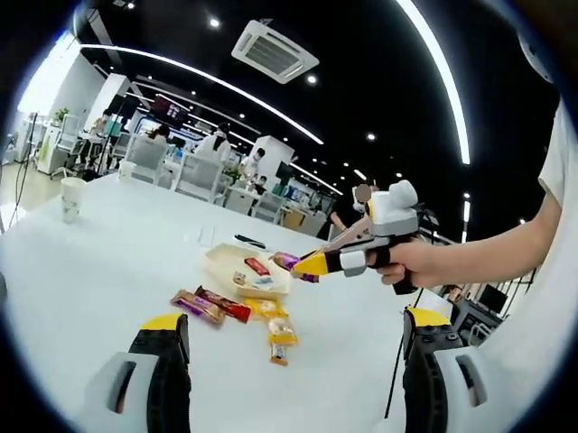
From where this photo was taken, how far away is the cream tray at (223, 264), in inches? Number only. 16.5
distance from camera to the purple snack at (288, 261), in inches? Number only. 10.9
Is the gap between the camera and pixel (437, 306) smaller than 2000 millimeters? Yep
